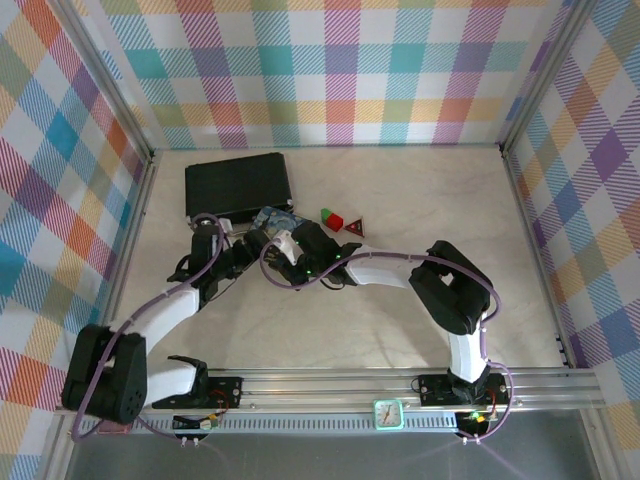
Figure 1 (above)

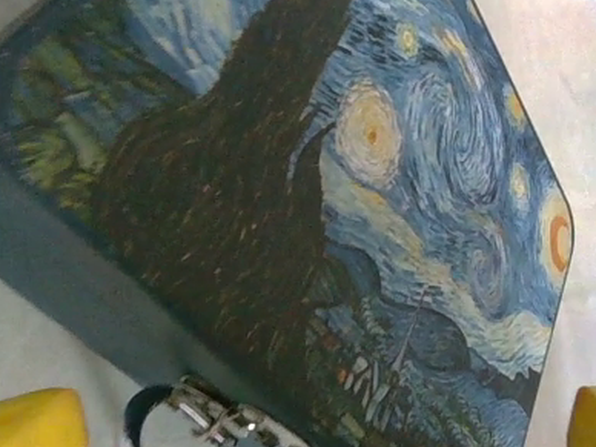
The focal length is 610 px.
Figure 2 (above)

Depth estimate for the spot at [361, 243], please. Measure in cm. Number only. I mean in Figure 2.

13.0

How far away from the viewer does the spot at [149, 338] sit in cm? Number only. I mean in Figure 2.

11.8

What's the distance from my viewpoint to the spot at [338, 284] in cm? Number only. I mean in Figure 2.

12.5

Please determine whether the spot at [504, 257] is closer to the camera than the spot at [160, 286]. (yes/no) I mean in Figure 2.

no

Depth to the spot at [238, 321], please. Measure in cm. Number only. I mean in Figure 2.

10.7

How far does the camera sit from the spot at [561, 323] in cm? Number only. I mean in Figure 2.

40.0

